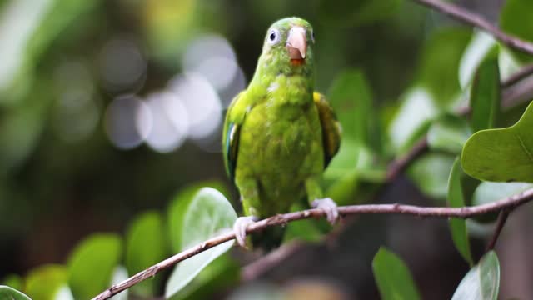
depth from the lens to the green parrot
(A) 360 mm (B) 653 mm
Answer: (B)
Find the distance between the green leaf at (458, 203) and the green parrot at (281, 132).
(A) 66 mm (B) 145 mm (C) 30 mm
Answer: (B)
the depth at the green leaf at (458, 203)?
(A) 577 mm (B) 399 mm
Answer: (A)
